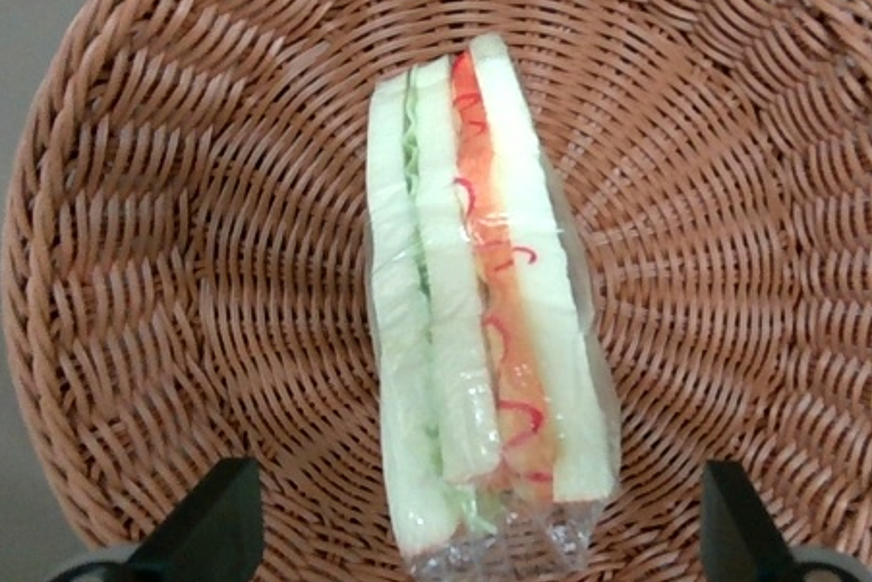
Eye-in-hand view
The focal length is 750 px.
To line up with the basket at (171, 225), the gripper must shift left.
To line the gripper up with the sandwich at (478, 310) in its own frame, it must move 3.1 cm up.
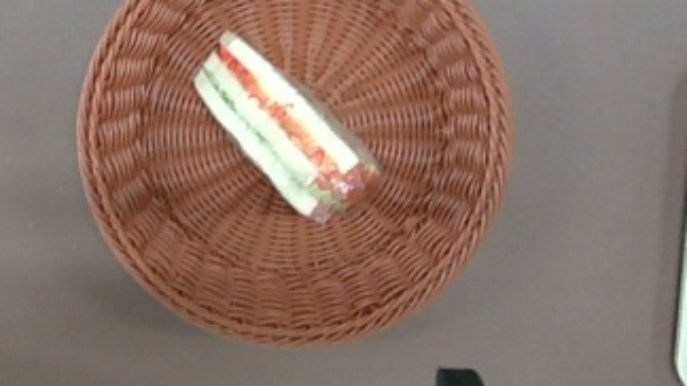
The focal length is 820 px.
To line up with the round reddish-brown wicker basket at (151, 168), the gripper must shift left.
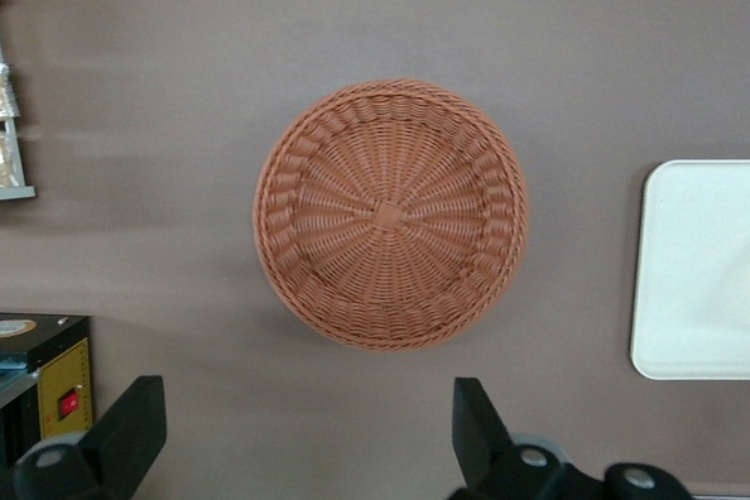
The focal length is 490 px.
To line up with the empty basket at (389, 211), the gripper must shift right.
